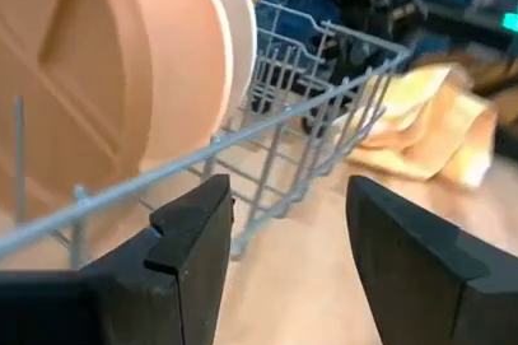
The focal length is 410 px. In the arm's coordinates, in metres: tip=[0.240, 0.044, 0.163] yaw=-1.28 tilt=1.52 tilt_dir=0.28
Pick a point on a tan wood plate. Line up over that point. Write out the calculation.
Tan wood plate: at (32, 18)
Spot straight below the gripper: below the image
Gap right in the image ≈ -0.133 m
Gap up in the image ≈ 0.142 m
Image right, in the arm's axes = (cos(yaw), sin(yaw)) = (cos(-1.28), sin(-1.28)) = (0.287, -0.958)
Image up, in the arm's axes = (-sin(yaw), cos(yaw)) = (0.958, 0.287)
Move = gap right * image right + gap up * image up = -0.133 * (0.287, -0.958) + 0.142 * (0.958, 0.287) = (0.098, 0.168) m
New position = tip + move = (0.240, 0.044) + (0.098, 0.168) = (0.338, 0.212) m
Length of the move = sqrt(0.098^2 + 0.168^2) = 0.194 m
Lined up already (within 0.02 m)? 0.194 >= 0.02, so no
